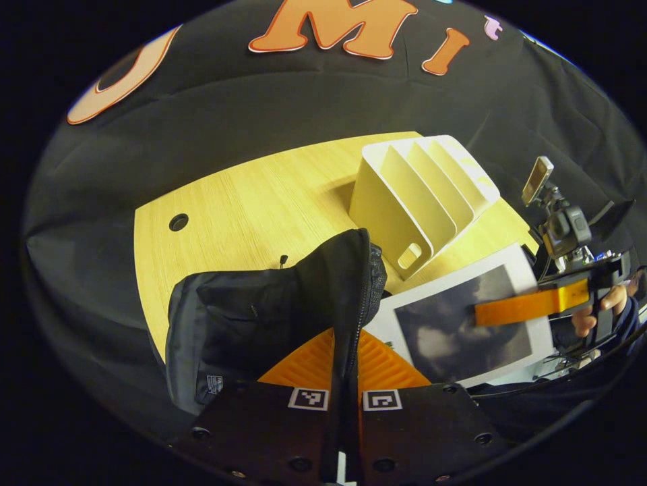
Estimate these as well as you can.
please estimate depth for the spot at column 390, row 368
8.5 centimeters
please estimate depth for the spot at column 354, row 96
49.0 centimeters
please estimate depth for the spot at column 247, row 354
28.1 centimeters
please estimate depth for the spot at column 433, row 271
44.6 centimeters
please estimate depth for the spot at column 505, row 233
54.5 centimeters
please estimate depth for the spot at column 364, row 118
60.8 centimeters
